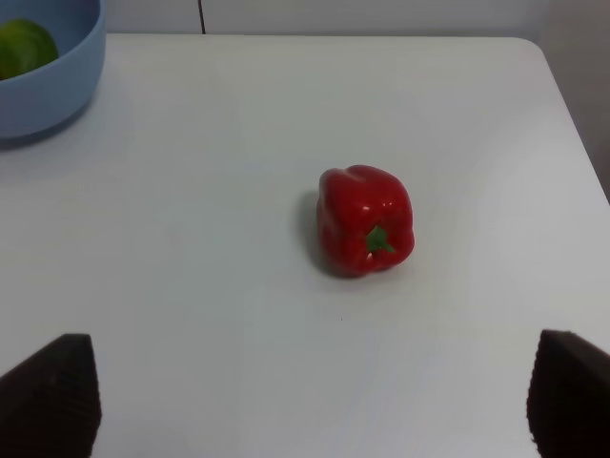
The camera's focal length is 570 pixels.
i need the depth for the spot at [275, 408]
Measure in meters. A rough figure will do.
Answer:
roughly 0.39 m
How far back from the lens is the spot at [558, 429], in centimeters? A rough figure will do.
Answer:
roughly 11 cm
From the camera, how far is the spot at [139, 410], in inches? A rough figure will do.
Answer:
roughly 15 in
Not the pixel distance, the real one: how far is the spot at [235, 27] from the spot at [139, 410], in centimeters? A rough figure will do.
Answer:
roughly 44 cm
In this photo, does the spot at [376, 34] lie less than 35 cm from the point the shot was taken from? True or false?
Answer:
false
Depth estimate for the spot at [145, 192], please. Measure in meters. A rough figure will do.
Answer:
roughly 0.51 m
